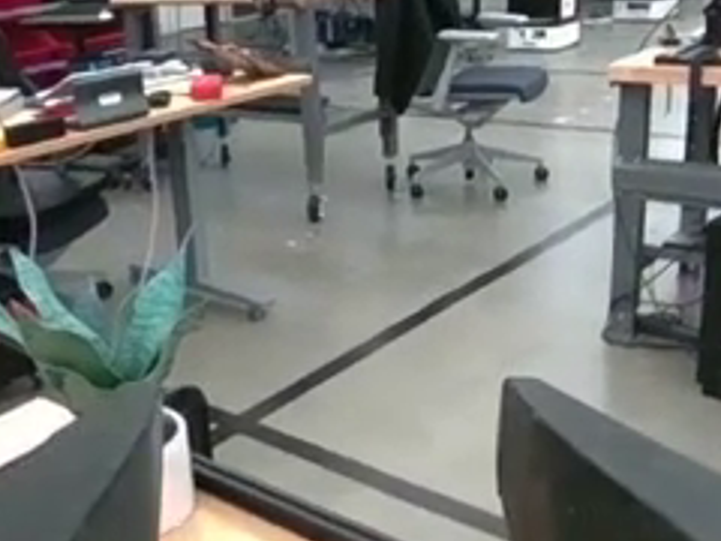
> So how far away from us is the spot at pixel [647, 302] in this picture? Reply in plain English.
I'd say 3.11 m.
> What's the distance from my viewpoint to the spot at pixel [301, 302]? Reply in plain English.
Estimated at 3.38 m.
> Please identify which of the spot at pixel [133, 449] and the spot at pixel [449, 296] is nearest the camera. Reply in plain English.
the spot at pixel [133, 449]
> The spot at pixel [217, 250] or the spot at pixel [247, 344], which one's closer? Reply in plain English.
The spot at pixel [247, 344] is nearer the lens.
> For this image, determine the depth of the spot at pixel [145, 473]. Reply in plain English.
It's roughly 0.09 m from the lens.
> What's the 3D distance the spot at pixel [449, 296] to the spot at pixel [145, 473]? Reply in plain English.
I get 3.29 m.
